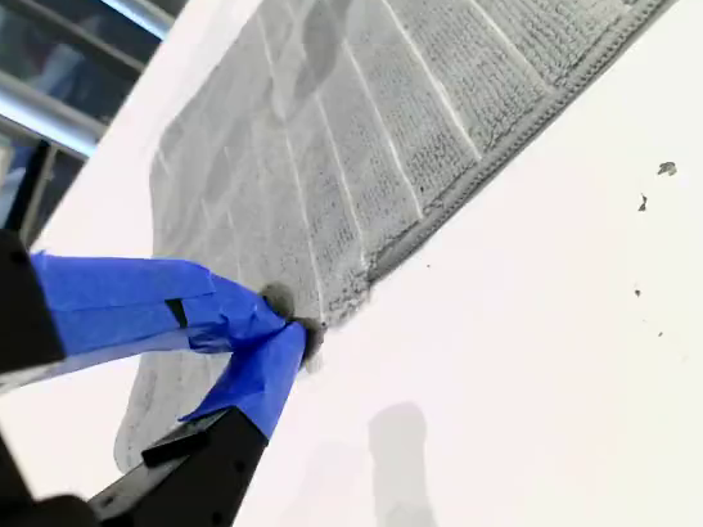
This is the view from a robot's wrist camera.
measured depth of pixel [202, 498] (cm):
8.6
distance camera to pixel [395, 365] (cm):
16.1
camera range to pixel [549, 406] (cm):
12.3
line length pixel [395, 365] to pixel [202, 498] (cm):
8.3
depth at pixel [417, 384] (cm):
15.3
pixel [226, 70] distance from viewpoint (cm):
38.4
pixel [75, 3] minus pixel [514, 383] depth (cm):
232.4
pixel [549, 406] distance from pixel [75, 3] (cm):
285.8
